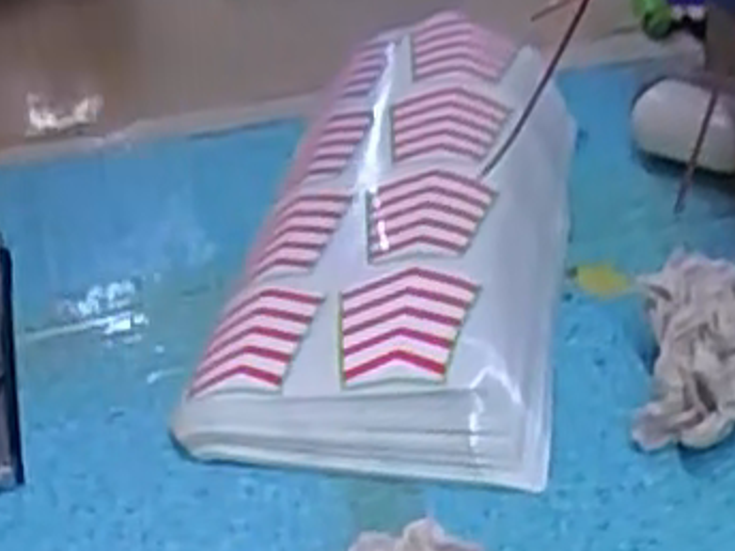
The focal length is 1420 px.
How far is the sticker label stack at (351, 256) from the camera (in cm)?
48.8
